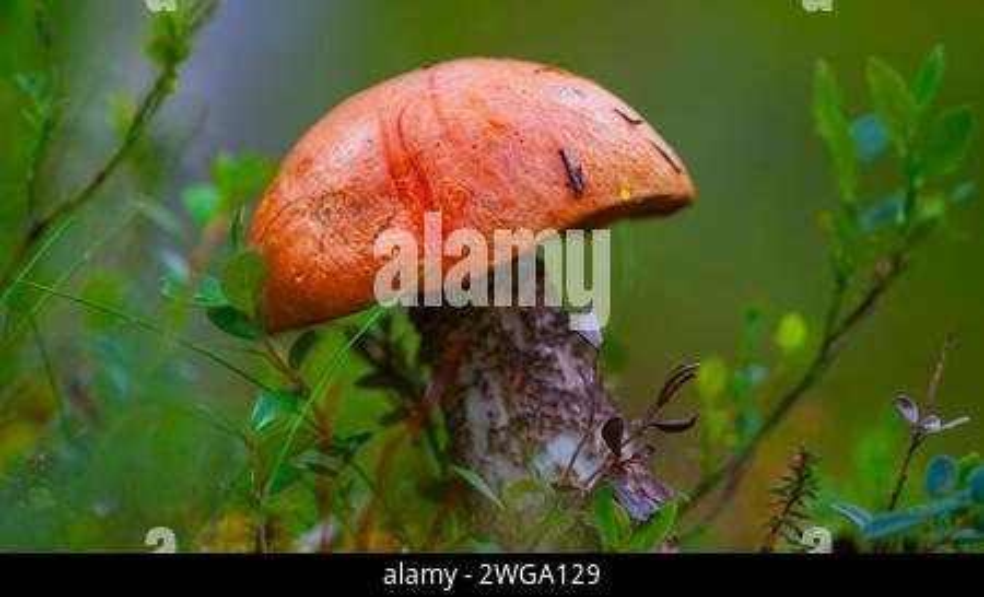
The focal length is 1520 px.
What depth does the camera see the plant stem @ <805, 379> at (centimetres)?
Depth: 38.6 centimetres.

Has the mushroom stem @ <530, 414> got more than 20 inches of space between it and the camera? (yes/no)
No.

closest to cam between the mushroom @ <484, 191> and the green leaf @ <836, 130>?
It's the mushroom.

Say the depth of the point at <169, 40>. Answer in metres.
Approximately 0.334 metres.

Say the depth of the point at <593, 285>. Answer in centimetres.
Looks like 34.0 centimetres.

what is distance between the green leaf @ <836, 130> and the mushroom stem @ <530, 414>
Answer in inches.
Estimated: 4.0 inches.

